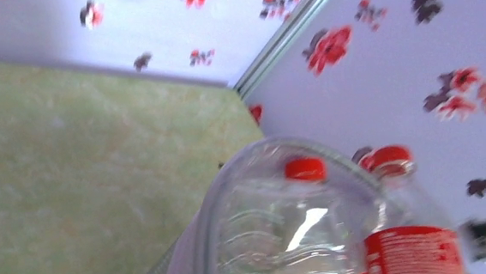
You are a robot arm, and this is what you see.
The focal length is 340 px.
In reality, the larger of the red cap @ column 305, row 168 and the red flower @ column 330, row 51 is the red flower.
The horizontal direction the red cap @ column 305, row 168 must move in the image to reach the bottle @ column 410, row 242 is right.
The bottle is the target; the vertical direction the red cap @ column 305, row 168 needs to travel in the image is down.
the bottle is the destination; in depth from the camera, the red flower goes closer
